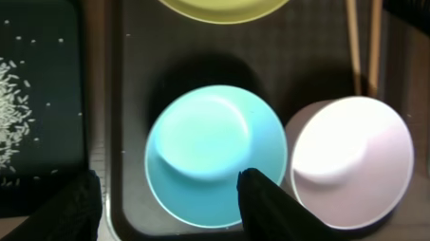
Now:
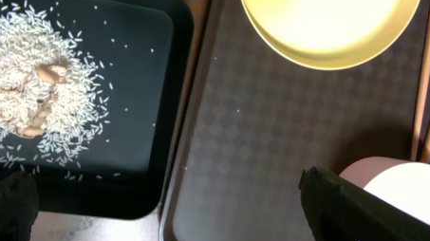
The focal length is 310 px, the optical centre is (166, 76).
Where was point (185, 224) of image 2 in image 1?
[137, 209]
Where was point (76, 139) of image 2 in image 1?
[4, 144]
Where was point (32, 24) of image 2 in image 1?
out of view
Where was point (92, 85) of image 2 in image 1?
[8, 87]
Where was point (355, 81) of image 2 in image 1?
[279, 29]
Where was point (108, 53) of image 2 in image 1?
[17, 52]
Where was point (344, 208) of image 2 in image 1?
on the gripper
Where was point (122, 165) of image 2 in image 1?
[58, 161]
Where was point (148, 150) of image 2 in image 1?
[80, 140]
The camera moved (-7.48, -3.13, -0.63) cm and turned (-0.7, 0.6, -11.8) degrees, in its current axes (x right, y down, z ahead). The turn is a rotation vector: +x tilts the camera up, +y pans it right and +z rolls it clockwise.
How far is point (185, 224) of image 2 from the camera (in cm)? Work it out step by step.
Same point in image 1: (137, 209)
Lens distortion: small
With the camera's turn undone = (137, 209) rotated by (0.7, -0.6, 11.8) degrees = (108, 196)
Disparity in x = 108 - 185 = -77 px
Pixels from centre = 108 - 166 = -58 px
Depth = (focal length * move right - pixels from centre * move ahead) / disparity = (310 * (-7.48) - (-58) * (-0.63)) / (-77) = (-2318.8 - 36.54) / (-77) = -2355.34 / (-77) = 30.6 cm
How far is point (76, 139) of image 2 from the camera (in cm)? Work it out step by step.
Same point in image 1: (4, 144)
Lens distortion: small
With the camera's turn undone = (4, 144) rotated by (0.7, -0.6, 11.8) degrees = (-10, 105)
Disparity in x = -10 - 76 = -86 px
Pixels from centre = -10 - 166 = -176 px
Depth = (focal length * move right - pixels from centre * move ahead) / disparity = (310 * (-7.48) - (-176) * (-0.63)) / (-86) = (-2318.8 - 110.88) / (-86) = -2429.68 / (-86) = 28.3 cm
